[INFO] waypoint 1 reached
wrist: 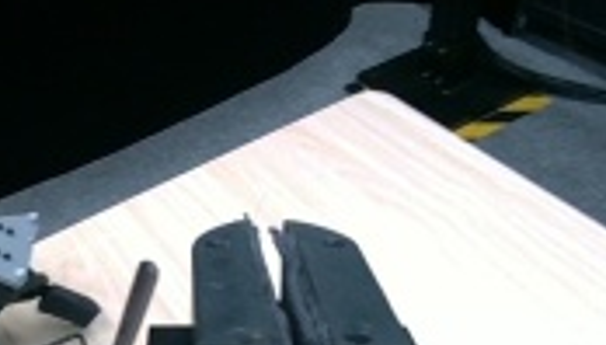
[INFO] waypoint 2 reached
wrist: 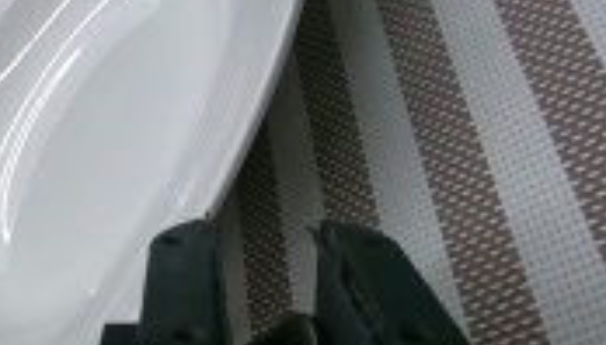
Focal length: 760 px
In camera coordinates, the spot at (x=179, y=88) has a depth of 8.3 inches.
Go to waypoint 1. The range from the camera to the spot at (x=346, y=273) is 3.7 inches.
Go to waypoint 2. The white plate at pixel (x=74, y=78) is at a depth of 10.0 inches.
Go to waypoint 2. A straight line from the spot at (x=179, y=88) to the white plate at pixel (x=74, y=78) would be 2.5 inches long.
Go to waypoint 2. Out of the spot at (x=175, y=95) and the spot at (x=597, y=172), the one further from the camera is the spot at (x=175, y=95).
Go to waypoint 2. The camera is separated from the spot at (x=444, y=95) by 6.1 inches.
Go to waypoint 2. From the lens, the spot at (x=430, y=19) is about 6.5 inches away.
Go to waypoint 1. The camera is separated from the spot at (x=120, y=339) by 12.9 inches.
